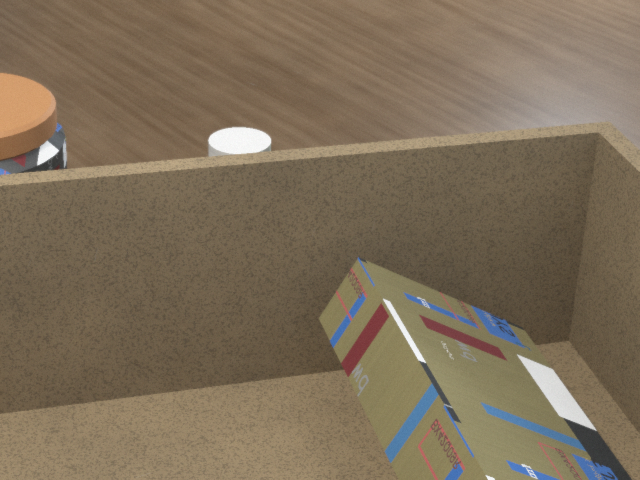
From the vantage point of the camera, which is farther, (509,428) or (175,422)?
(175,422)

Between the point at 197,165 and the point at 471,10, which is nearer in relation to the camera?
the point at 197,165

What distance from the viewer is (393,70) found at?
1.032 meters

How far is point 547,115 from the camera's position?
38.23 inches

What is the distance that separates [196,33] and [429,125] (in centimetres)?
23.0

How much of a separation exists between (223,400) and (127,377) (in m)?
0.046

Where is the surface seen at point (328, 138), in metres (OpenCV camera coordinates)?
(0.006, -0.067, 0.927)

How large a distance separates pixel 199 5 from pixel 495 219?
53.3cm

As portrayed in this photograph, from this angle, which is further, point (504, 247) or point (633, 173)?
point (504, 247)

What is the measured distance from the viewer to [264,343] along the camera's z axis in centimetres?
66.9

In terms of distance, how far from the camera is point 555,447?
0.558 meters

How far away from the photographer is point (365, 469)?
62.2 centimetres

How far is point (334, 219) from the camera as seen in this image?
0.646 m

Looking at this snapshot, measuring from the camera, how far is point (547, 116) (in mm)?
970

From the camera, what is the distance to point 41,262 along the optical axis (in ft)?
2.023

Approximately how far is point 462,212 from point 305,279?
80 millimetres

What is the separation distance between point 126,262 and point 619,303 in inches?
9.01

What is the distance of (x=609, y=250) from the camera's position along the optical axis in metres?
0.663

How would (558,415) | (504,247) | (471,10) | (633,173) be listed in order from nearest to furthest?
1. (558,415)
2. (633,173)
3. (504,247)
4. (471,10)

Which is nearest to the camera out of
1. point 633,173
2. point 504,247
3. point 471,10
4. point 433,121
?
point 633,173

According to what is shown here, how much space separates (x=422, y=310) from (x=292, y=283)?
2.87 inches

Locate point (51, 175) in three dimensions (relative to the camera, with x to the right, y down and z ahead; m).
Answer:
(-0.115, -0.028, 0.604)

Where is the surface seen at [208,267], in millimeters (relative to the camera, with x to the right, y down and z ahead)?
(-51, 12, 640)
